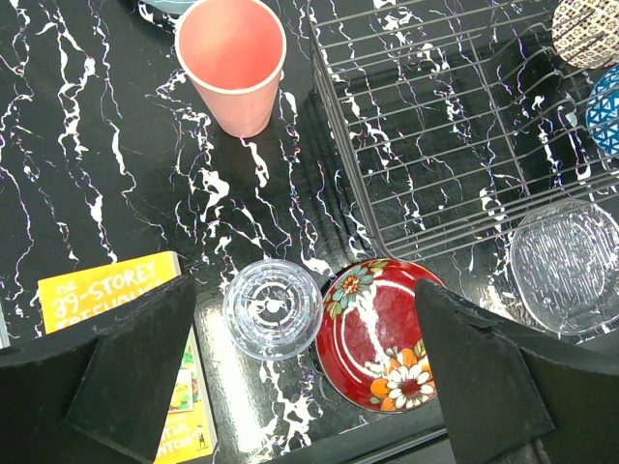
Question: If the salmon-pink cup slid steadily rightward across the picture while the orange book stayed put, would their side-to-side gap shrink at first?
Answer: no

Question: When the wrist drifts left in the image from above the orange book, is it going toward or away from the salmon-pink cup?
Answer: away from

